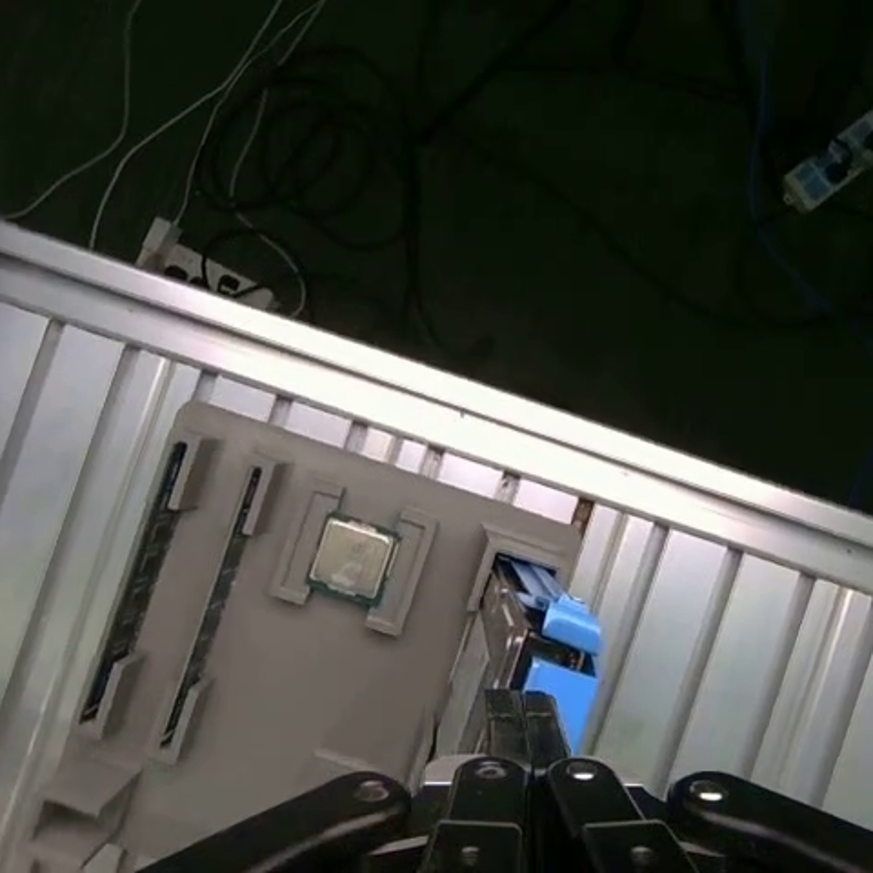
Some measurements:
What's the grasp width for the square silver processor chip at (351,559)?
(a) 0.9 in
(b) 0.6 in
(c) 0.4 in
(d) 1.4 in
d
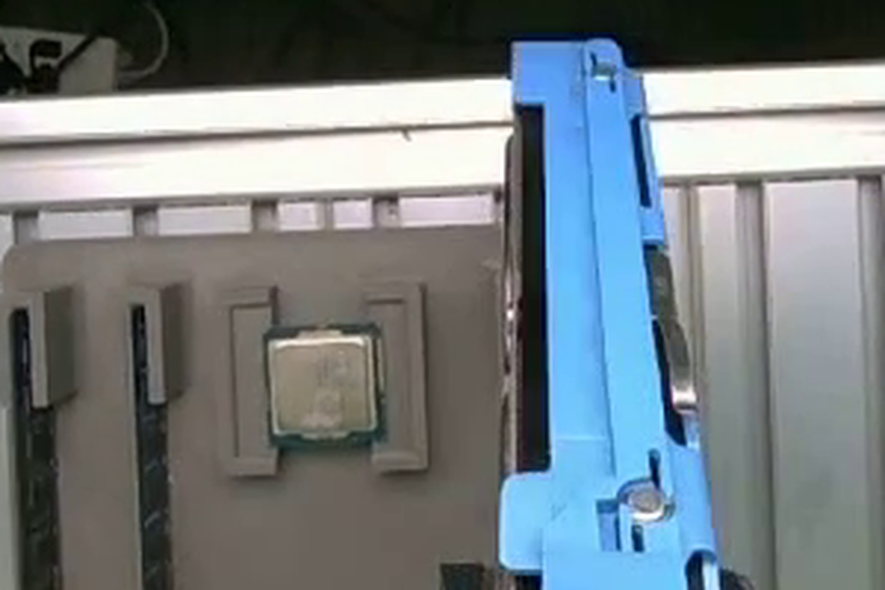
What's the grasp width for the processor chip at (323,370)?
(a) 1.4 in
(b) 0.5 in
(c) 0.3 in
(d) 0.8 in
a
